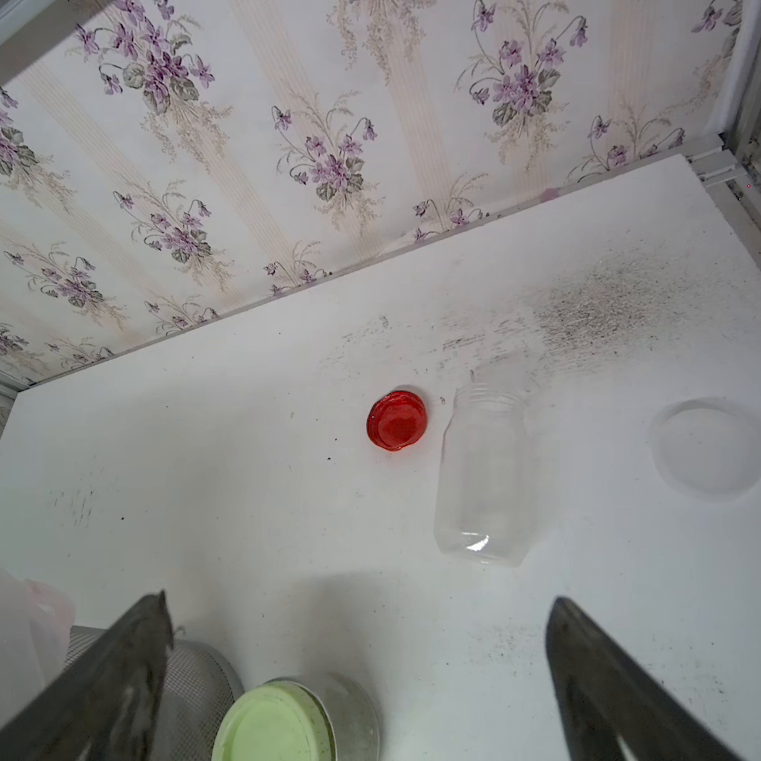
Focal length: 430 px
lateral correction for the red lid at (396, 423): 4 cm right.
TCP correction for the pale green lid at (274, 725): 5 cm left / 22 cm down.
axial distance tip to the pale green lid at (274, 725): 9 cm.
depth reading for the red lid at (396, 423): 45 cm.
